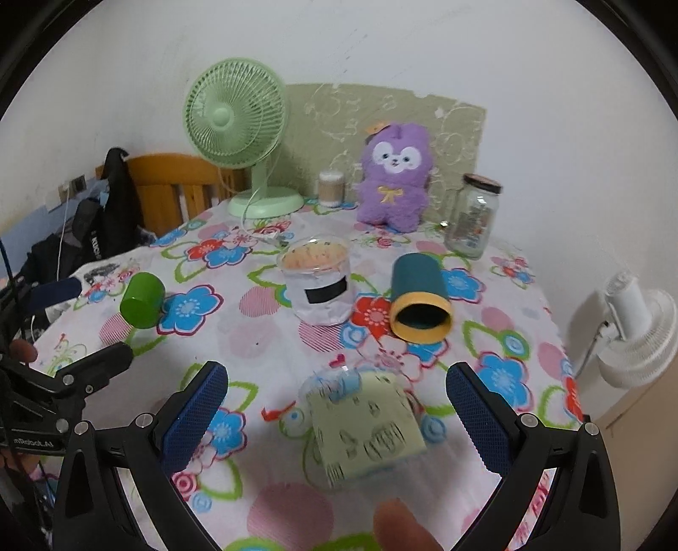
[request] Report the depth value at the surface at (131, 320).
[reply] 9 inches
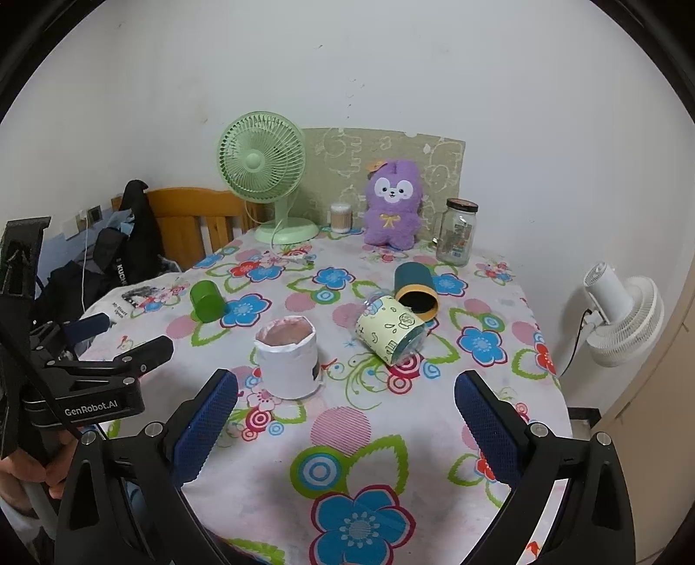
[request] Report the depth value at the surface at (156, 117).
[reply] 26 inches
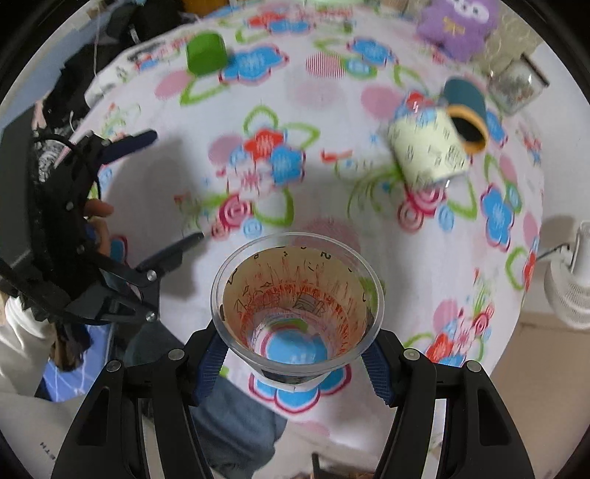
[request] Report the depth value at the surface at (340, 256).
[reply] 5 inches
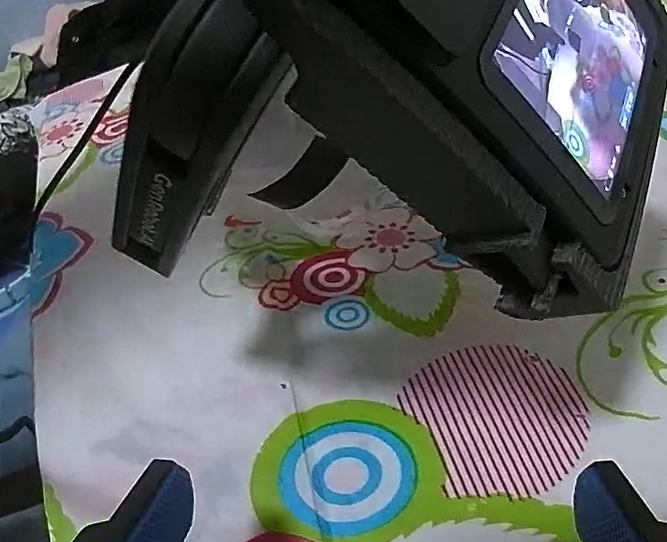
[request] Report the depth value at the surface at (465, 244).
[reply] 4 inches
